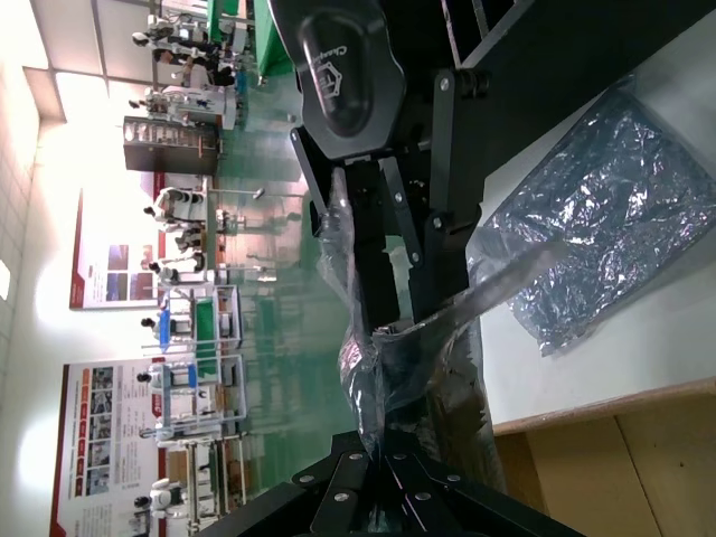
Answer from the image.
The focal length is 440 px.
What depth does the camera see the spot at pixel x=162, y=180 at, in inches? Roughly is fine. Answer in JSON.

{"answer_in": 281}

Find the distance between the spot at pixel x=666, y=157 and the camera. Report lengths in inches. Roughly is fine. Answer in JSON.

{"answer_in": 14}

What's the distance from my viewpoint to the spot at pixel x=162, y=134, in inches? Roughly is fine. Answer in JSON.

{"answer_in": 259}

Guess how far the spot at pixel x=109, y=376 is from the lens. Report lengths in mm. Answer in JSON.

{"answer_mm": 5997}

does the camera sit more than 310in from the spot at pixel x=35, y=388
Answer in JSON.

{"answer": false}

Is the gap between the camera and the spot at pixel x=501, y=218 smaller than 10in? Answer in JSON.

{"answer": false}

